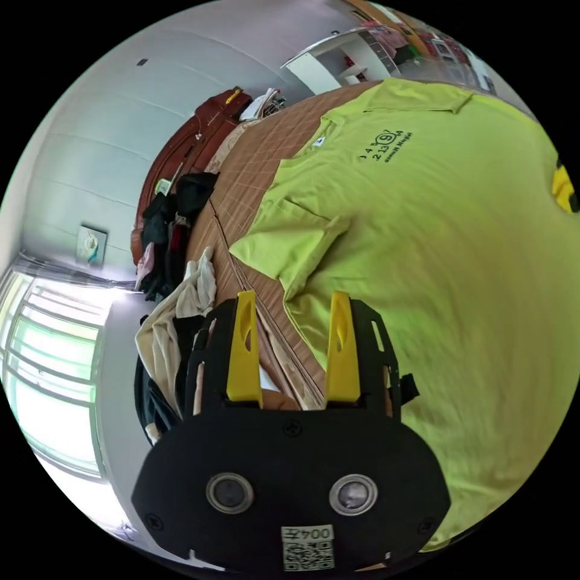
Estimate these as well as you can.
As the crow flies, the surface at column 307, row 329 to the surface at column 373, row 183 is 23 centimeters.
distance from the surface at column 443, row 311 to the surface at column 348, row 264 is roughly 12 centimeters
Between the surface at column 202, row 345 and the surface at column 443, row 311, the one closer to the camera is the surface at column 202, row 345.
